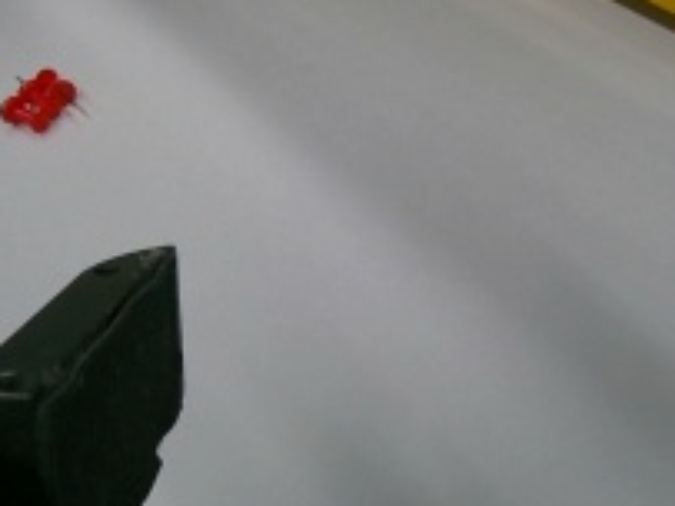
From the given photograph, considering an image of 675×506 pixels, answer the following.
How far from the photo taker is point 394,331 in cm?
18.3

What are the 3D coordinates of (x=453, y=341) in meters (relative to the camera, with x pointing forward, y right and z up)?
(0.179, 0.029, -0.022)

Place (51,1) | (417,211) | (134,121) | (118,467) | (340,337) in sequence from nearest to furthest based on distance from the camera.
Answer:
(118,467)
(340,337)
(417,211)
(134,121)
(51,1)

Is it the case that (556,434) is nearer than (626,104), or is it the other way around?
(556,434)

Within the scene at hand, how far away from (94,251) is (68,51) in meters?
0.094

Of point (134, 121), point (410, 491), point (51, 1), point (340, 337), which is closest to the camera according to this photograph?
point (410, 491)

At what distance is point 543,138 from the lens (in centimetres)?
21.4

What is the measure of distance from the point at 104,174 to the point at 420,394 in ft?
0.393

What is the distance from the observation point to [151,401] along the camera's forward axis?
0.088 meters

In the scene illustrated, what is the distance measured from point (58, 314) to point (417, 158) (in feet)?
0.489

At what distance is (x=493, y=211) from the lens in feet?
0.658

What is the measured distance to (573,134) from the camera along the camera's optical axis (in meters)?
0.214

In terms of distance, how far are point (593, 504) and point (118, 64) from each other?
20.5 centimetres

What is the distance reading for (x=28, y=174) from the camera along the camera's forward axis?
229 millimetres

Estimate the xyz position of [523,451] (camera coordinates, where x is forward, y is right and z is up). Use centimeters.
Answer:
(16.2, 4.2, -4.4)

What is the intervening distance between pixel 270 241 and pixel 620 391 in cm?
9.9

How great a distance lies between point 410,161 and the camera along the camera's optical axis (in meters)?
0.214

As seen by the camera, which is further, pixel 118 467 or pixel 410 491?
pixel 410 491

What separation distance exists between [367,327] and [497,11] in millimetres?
132

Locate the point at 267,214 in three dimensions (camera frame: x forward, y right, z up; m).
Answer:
(0.209, -0.020, 0.011)

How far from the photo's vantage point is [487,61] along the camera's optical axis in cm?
23.6

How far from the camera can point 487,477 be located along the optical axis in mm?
159

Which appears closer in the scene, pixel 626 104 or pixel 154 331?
pixel 154 331
